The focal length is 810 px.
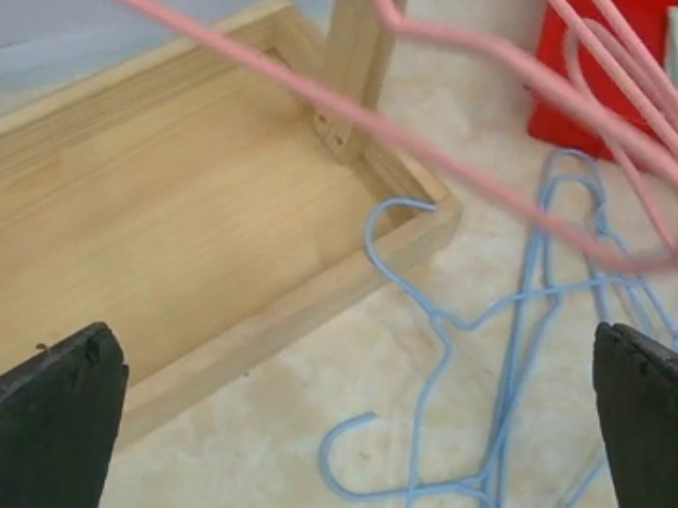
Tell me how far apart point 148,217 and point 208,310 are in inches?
3.44

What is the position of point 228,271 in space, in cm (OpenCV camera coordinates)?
(-7.8, 1.2, 57.9)

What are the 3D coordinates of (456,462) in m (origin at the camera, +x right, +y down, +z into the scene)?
(0.078, 0.138, 0.537)

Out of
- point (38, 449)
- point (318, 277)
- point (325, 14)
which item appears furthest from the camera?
point (325, 14)

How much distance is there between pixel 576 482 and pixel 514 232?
0.624 feet

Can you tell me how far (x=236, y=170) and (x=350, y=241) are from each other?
0.104 meters

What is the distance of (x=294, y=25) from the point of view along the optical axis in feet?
2.053

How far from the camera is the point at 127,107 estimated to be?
621mm

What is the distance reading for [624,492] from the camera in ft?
0.430

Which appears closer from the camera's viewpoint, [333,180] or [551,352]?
[551,352]

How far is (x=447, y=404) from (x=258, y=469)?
0.442 ft

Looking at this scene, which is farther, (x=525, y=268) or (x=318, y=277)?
(x=525, y=268)

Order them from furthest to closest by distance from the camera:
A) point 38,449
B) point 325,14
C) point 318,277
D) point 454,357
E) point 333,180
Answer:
point 325,14, point 333,180, point 454,357, point 318,277, point 38,449

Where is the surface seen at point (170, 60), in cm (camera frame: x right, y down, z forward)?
(-12.8, -14.8, 61.6)

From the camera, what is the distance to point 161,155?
617mm

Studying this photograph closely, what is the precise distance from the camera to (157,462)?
520mm

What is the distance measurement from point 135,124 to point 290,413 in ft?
0.843

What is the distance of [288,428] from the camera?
538 millimetres

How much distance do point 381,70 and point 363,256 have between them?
0.405ft

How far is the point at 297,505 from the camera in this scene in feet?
1.692

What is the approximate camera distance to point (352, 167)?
62.4 centimetres

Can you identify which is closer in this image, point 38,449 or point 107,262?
point 38,449

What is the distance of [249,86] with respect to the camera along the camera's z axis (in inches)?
25.69
